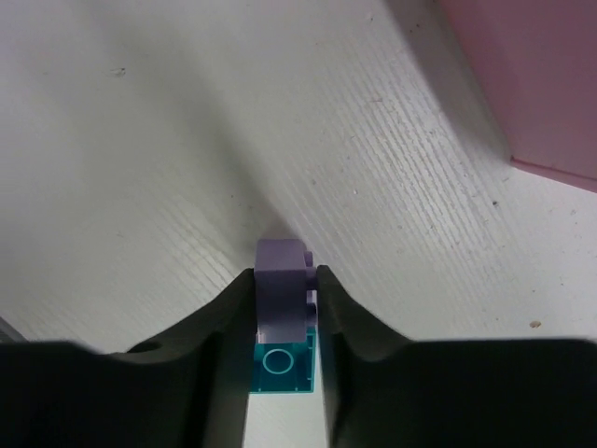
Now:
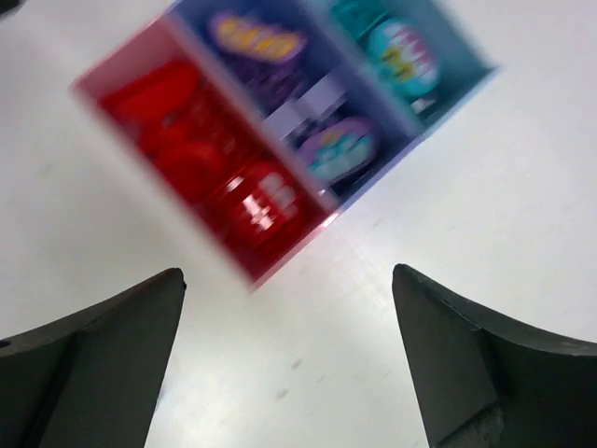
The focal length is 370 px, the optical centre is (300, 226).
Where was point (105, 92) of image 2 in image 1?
out of view
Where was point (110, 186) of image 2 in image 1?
out of view
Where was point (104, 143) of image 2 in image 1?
out of view
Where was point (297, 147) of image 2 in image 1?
out of view
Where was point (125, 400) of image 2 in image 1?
on the gripper
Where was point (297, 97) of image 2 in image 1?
out of view
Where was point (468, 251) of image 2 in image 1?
out of view
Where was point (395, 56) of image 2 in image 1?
out of view
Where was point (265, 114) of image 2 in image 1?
out of view
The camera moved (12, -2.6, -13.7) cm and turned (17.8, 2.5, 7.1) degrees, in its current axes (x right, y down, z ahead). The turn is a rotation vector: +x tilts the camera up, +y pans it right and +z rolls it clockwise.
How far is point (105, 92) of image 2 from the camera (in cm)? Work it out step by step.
Match in image 1: out of view, so can't triangulate
Depth by eye ~ 23.9 cm
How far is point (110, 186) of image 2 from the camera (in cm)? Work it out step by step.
Match in image 1: out of view, so can't triangulate
Depth by eye ~ 28.7 cm
